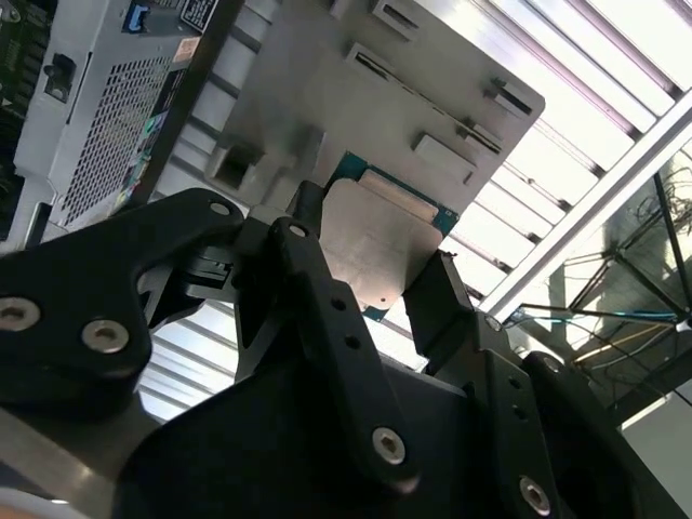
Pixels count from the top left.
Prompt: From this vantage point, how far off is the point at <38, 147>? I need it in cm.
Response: About 20 centimetres

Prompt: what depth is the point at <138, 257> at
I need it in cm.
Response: About 8 centimetres

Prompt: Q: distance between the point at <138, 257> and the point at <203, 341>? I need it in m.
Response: About 0.42 metres

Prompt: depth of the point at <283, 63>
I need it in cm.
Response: About 33 centimetres

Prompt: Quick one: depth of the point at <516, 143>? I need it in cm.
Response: About 36 centimetres

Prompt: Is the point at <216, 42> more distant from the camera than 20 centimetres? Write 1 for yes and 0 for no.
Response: 1

